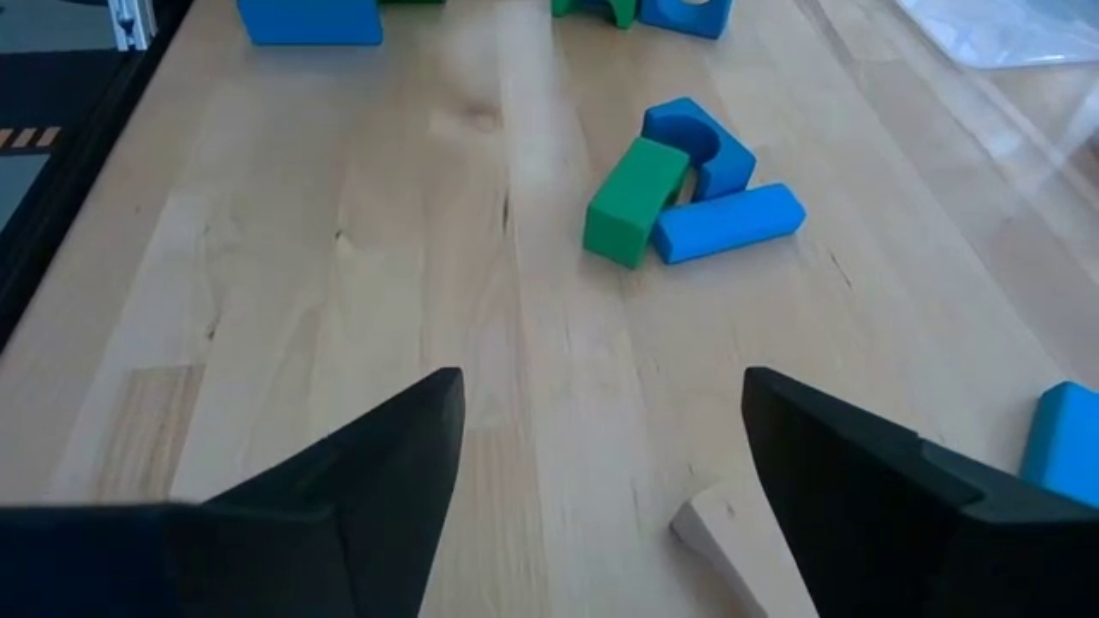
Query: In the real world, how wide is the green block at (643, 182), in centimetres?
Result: 3.0 cm
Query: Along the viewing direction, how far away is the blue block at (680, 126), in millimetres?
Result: 301 mm
